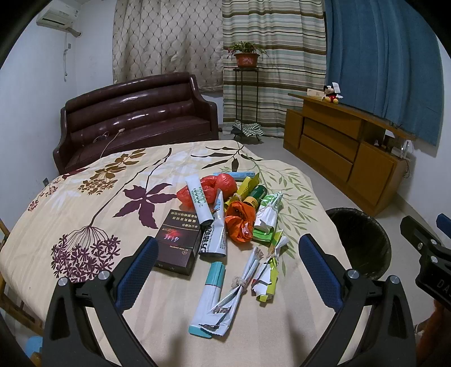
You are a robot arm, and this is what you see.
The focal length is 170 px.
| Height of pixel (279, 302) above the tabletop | 0.0 cm |
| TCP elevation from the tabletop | 8.3 cm |
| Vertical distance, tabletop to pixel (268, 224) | 2.1 cm |
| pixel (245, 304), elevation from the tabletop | 0.0 cm |
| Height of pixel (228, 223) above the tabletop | 2.4 cm |
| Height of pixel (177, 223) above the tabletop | 2.0 cm |
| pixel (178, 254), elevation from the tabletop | 1.9 cm |
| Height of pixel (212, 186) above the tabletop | 2.7 cm |
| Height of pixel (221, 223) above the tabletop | 2.5 cm |
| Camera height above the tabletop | 18.7 cm |
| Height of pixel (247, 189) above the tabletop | 1.9 cm |
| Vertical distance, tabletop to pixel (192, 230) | 1.9 cm |
